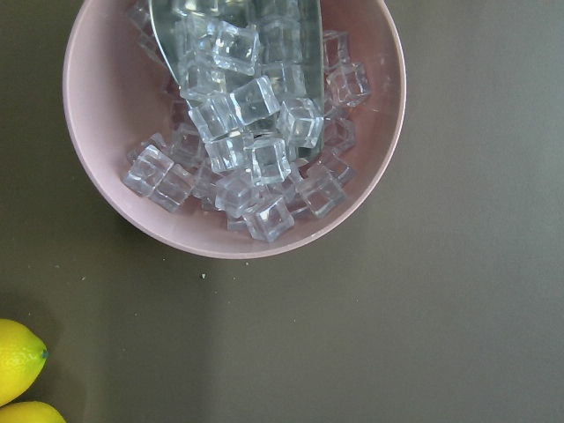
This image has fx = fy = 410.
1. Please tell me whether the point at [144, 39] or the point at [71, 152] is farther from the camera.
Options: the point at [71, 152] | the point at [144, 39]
the point at [71, 152]
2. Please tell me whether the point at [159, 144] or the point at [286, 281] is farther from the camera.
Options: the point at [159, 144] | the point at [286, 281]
the point at [286, 281]
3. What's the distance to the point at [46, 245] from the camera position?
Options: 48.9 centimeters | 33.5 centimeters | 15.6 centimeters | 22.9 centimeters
33.5 centimeters
